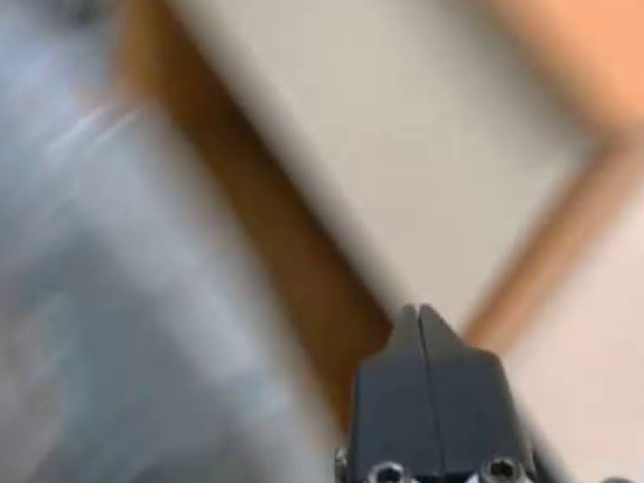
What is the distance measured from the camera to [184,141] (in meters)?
0.733

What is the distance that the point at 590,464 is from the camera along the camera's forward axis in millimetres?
693

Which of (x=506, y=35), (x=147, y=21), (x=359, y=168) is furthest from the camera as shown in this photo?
(x=147, y=21)

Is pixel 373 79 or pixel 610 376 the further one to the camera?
pixel 610 376

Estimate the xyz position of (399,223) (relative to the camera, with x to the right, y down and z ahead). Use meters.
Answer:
(0.053, -0.009, 0.385)

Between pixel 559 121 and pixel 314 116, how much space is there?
0.594ft

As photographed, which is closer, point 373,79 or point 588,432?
point 373,79

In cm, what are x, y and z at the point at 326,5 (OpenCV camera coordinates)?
(0.4, -11.7, 38.3)

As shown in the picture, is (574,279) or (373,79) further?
(574,279)

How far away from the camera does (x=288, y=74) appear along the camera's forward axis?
0.422 metres

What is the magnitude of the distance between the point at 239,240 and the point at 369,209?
0.311m

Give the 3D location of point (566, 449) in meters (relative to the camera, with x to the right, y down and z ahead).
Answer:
(0.325, 0.207, 0.717)

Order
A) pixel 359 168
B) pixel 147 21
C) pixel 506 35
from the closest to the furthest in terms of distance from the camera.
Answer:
pixel 506 35 → pixel 359 168 → pixel 147 21

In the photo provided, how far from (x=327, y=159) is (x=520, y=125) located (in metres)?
0.153

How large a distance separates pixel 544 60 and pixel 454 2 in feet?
0.189

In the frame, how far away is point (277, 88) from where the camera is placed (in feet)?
1.426

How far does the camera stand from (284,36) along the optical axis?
41.6 cm

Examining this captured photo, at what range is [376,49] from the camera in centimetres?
36.3

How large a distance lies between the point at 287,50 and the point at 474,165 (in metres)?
0.158

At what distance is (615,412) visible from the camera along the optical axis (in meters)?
0.663

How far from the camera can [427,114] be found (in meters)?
0.347

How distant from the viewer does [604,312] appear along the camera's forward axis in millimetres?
645

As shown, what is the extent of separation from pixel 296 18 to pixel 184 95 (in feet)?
1.045
